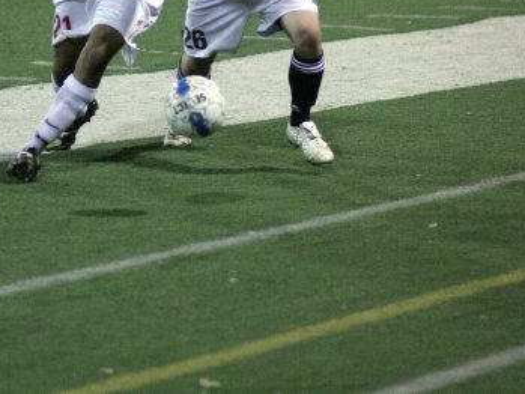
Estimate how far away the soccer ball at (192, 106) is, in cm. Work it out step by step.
Opposite edges: (195, 75), (195, 138)
Actual size ≈ 26.7 cm
Apparent size = 138 - 75 = 63 px
Focal length ≈ 3730 px
Distance from the camera = focal length × actual size / apparent size = 3730 × 26.7 / 63 = 1580.8 cm
